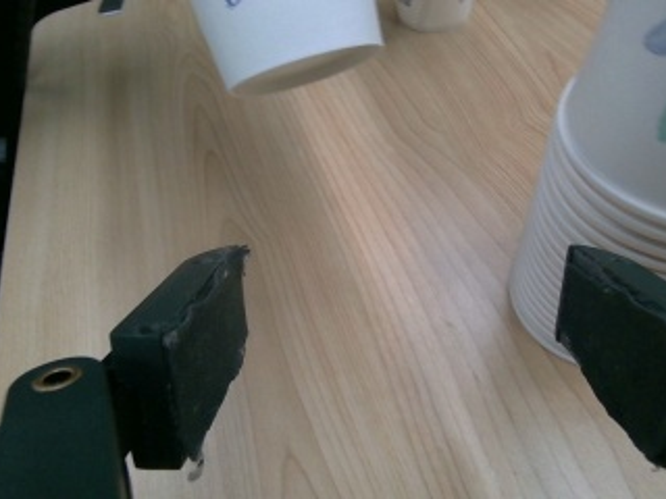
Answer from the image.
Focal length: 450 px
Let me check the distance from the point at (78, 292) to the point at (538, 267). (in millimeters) 222 mm.
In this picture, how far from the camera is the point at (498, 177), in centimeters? 23.4 cm.
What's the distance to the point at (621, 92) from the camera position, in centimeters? 9.4 cm.
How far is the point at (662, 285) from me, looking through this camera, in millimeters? 73 mm.
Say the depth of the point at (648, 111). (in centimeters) 8.9 cm.
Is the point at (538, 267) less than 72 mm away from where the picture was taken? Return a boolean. False
